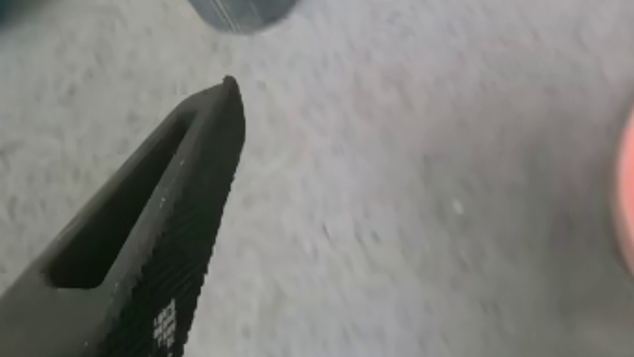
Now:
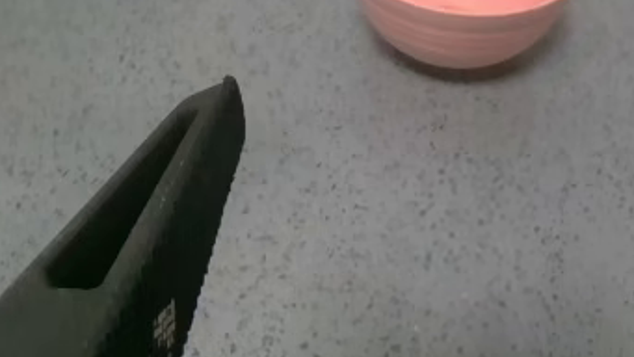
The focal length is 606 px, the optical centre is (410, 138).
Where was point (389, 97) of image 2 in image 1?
[628, 345]
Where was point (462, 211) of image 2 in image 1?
out of view
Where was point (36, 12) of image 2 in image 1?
hidden
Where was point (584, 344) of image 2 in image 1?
out of view
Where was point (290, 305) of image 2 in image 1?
out of view
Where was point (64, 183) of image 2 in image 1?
out of view
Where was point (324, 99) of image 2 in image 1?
[549, 334]
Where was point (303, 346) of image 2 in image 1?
out of view
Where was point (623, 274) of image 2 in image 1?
out of view
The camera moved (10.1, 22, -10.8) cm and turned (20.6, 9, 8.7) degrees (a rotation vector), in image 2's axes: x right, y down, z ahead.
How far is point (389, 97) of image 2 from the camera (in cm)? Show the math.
Match in image 1: (628, 345)
Lens distortion: small
Without the rotation = (628, 345) rotated by (-20.6, -9, -8.7) degrees = (608, 578)
Shift in y = 578 − 97 = 481 px
Pixels from centre = 578 − 138 = 440 px
Depth = (focal length × move down − pixels from centre × move ahead) ÷ shift = (606 × 22 − 440 × (-10.8)) ÷ 481 = (13332 − (-4752)) ÷ 481 = 18084 ÷ 481 = 37.6 cm
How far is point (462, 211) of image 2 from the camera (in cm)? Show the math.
Match in image 1: out of view, so can't triangulate
Depth ≈ 31.9 cm
